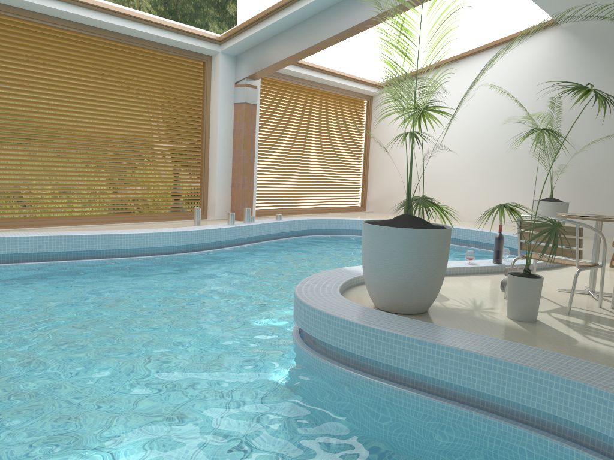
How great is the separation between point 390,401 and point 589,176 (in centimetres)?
946

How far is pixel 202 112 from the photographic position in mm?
9772

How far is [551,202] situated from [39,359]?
923 cm

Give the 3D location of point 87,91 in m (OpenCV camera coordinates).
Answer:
(-3.43, -2.16, 8.29)

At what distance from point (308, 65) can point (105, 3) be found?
15.1ft

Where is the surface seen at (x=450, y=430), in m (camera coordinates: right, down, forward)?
(0.72, 1.01, 2.68)

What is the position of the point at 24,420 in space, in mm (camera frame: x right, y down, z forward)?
(-1365, 921, 2573)

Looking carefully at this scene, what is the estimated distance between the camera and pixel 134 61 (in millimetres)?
8803

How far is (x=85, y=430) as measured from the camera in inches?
98.5

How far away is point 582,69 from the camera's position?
10.6 meters

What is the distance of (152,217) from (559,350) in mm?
7310

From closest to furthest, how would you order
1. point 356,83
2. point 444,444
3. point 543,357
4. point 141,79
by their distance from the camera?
point 444,444, point 543,357, point 141,79, point 356,83

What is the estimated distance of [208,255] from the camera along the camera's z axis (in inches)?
297

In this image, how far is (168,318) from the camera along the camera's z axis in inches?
173

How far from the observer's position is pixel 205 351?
3649mm

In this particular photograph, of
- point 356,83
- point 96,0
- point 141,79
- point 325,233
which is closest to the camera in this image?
point 96,0

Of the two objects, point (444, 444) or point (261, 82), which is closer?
point (444, 444)

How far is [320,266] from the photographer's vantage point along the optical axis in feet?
23.4

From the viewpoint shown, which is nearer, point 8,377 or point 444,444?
point 444,444

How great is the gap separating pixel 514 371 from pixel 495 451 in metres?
0.44

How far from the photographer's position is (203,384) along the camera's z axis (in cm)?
310

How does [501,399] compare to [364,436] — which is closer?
[364,436]

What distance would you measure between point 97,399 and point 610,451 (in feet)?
8.45
